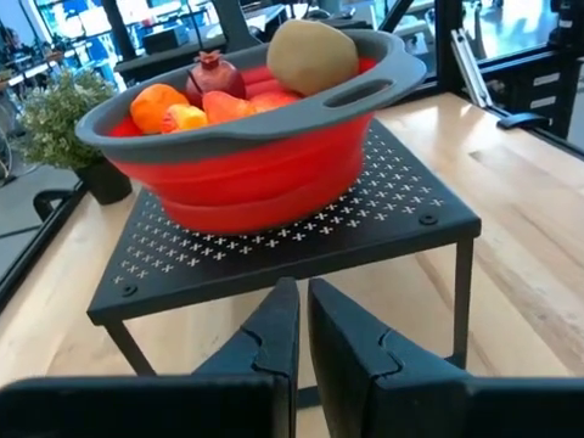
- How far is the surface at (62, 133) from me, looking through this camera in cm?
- 56.9 cm
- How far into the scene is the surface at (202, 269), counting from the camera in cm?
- 22.7 cm
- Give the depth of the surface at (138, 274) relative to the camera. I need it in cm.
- 23.5 cm
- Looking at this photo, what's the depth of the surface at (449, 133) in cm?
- 62.8 cm
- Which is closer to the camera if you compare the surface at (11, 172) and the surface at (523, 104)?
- the surface at (523, 104)
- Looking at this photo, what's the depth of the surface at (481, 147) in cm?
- 56.9 cm
